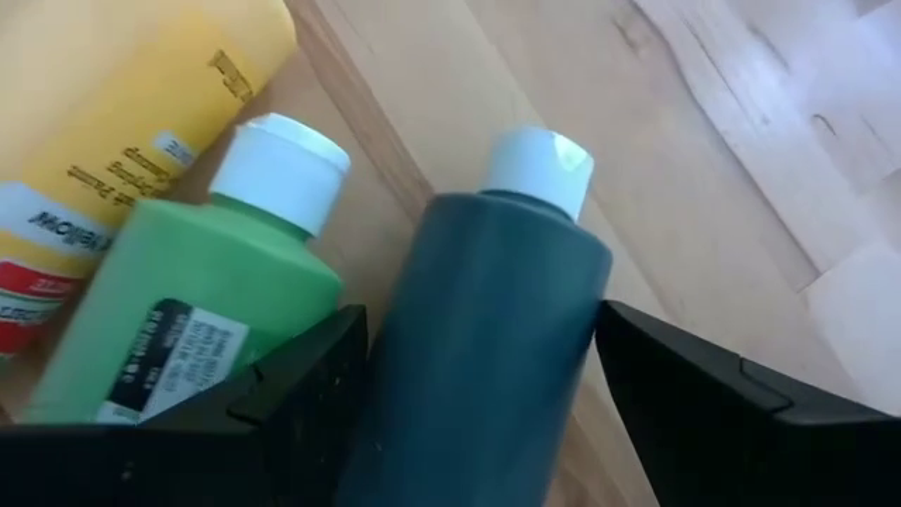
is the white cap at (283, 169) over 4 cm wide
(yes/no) No.
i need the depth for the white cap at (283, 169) Somewhere near 9.9 cm.
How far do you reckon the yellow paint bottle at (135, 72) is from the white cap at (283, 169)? Somewhere around 3.7 cm.
